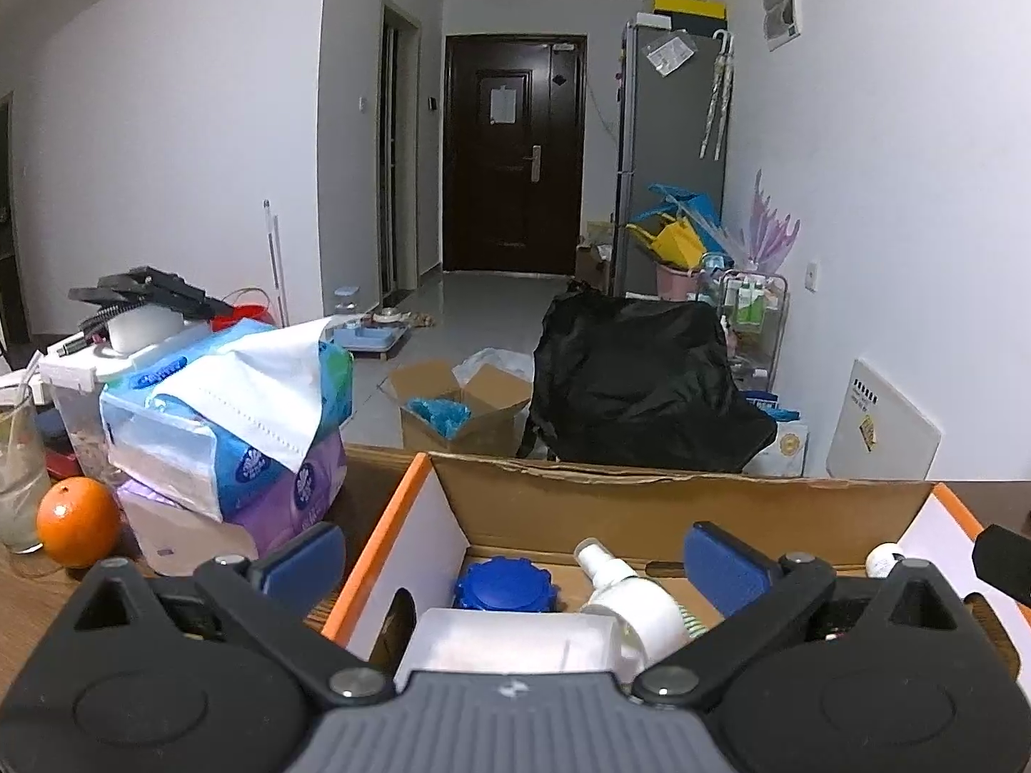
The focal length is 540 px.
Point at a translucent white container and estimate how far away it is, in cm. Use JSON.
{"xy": [510, 641], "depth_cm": 18.9}
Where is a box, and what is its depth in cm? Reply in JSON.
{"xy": [661, 504], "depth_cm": 28.4}
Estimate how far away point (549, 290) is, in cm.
395.2
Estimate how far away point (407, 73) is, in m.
3.284
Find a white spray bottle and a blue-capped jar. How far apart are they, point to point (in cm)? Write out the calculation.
White spray bottle: at (626, 594), depth: about 20.6 cm
Blue-capped jar: at (508, 583), depth: about 26.6 cm
Difference in the image plane: about 5.2 cm
Depth difference = 26.6 - 20.6 = 6.0 cm
Straight-line distance = sqrt(difference in the image plane^2 + depth difference^2) = sqrt(5.2^2 + 6.0^2) = 7.9 cm
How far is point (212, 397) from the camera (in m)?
0.236
